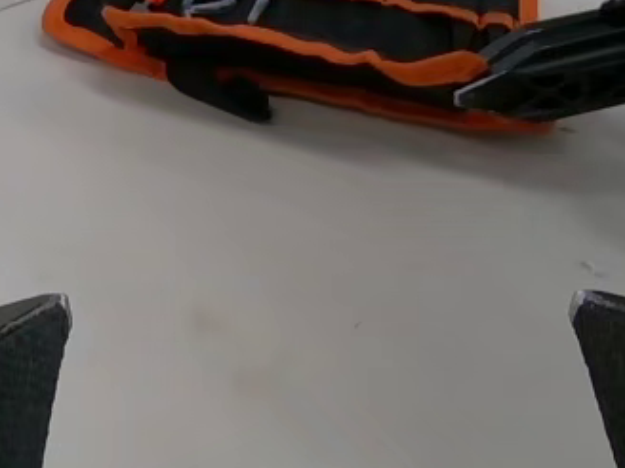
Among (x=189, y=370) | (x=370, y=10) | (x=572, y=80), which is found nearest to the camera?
(x=189, y=370)

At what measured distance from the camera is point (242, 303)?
210mm

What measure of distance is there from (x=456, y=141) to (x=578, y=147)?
0.158 ft

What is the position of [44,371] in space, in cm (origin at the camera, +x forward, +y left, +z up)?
(9.0, 3.3, -1.7)

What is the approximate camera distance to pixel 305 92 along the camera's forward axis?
28.9 centimetres

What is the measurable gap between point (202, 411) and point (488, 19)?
0.230 metres

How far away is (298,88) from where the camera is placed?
28.9 cm

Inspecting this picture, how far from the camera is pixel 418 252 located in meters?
0.235

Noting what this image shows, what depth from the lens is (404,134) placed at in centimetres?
28.5

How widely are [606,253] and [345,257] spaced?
87 millimetres

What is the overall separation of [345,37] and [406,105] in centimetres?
4.4

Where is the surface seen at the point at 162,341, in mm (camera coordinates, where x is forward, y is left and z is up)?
(195, 40, -28)

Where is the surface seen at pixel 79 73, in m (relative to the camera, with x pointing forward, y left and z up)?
(0.284, 0.090, 0.062)

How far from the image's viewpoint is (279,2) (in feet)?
1.084

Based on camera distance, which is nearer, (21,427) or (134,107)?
(21,427)

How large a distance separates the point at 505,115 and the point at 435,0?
110 millimetres

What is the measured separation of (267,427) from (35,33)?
0.204 metres

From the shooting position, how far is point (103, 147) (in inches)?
9.92

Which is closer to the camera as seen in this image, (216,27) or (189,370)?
(189,370)

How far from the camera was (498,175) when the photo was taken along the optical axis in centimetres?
27.2

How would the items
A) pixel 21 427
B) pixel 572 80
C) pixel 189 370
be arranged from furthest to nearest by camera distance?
1. pixel 572 80
2. pixel 189 370
3. pixel 21 427

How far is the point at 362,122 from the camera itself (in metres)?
0.286

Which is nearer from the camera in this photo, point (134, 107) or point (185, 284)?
point (185, 284)
